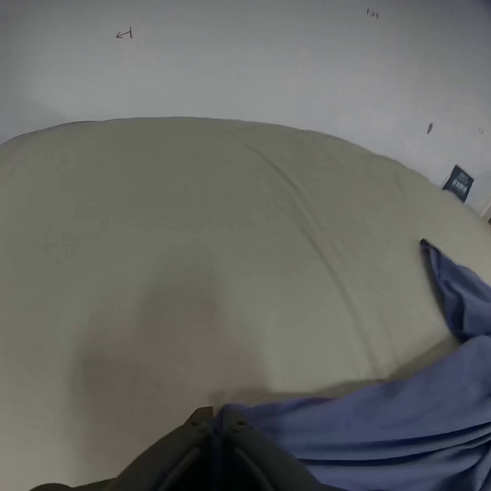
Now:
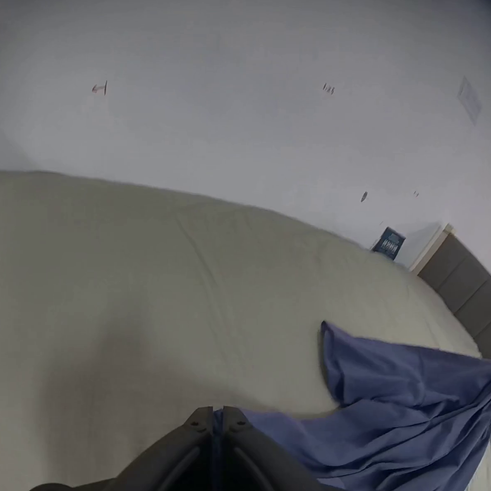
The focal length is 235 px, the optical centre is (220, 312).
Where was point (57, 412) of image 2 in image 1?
[80, 358]
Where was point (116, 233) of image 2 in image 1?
[165, 147]
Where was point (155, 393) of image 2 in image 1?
[247, 319]
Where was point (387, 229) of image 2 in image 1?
[456, 167]
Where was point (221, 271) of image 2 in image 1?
[305, 178]
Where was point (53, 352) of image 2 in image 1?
[81, 270]
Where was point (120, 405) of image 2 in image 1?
[188, 340]
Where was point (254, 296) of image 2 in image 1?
[351, 206]
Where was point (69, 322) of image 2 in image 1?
[106, 231]
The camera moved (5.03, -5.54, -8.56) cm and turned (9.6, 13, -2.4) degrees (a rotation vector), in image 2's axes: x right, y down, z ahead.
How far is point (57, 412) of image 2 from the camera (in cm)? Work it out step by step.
Match in image 1: (80, 358)
Lens distortion: too large to triangulate
Estimated depth: about 17.8 cm
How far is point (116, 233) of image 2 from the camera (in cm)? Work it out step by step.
Match in image 1: (165, 147)
Lens distortion: too large to triangulate
Estimated depth: about 38.2 cm
